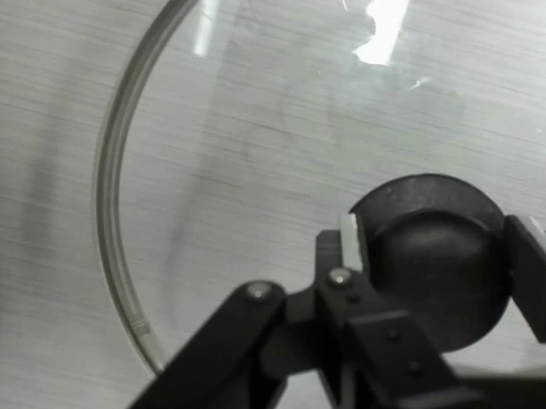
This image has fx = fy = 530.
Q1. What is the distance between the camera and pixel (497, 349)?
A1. About 312 millimetres from the camera.

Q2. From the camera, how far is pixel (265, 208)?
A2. Close to 308 millimetres.

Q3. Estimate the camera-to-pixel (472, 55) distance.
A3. I'd say 277 millimetres.

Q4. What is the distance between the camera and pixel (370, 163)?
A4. 296 millimetres.

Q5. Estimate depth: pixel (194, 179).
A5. Maybe 309 millimetres.

